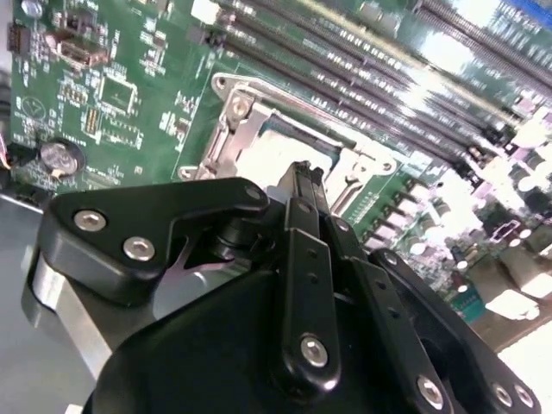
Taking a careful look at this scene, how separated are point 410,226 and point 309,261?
134 mm

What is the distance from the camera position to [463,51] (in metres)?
0.146

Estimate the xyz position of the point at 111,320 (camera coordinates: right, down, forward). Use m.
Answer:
(-0.033, 0.023, 0.068)

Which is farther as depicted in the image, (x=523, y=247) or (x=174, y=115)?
(x=523, y=247)

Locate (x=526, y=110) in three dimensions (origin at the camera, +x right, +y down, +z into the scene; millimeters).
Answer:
(118, -44, 158)

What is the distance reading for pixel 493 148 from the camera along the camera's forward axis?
0.158 m

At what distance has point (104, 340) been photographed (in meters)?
0.064

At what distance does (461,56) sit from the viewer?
0.482 ft

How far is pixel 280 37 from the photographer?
0.145 m

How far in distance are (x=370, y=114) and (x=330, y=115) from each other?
1.9 cm

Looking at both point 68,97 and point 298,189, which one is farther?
point 68,97

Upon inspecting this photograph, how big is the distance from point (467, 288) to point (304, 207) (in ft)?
0.534

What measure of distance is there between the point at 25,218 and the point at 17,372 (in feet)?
0.303

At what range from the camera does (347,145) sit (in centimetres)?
17.2

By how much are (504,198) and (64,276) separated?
0.676ft

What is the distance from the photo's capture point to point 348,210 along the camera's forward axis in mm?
198

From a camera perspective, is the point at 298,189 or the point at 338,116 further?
the point at 338,116

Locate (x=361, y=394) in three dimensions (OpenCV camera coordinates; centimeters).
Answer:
(1.7, 3.7, 6.7)

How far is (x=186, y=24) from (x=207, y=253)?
0.342 ft

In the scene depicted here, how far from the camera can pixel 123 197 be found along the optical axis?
8.4cm

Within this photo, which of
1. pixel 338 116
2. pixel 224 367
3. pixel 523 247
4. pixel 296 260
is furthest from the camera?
pixel 523 247

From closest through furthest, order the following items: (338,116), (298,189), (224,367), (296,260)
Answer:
(224,367) → (296,260) → (298,189) → (338,116)

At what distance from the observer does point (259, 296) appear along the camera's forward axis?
0.079m
